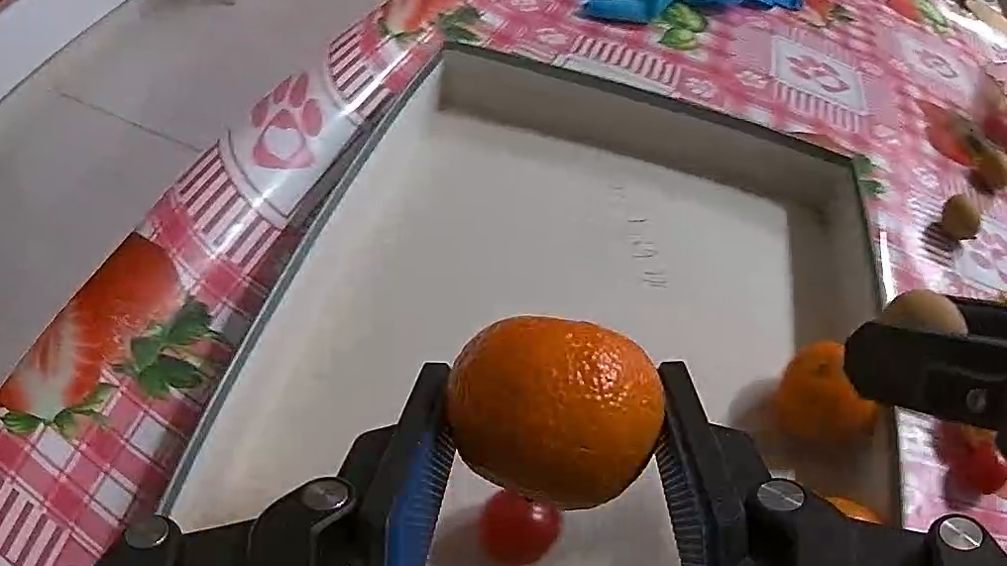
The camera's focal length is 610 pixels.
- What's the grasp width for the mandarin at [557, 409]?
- 3.6 centimetres
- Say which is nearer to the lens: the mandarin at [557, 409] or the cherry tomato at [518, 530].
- The mandarin
